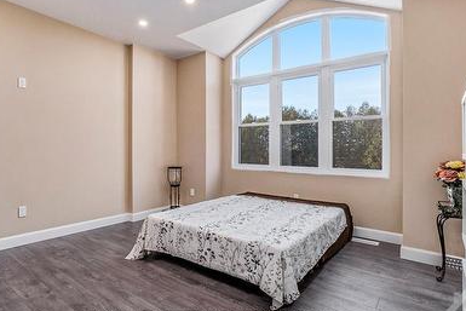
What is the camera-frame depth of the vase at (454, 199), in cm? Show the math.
Edge pixels: (454, 184), (456, 214)
Physical size across the line of sight ≈ 26.2 cm
Apparent size = sqrt((456 - 454)^2 + (214 - 184)^2) = 30 px
Focal length ≈ 270 px
Distance = focal length * physical size / apparent size = 270 * 26.2 / 30 = 235.8 cm
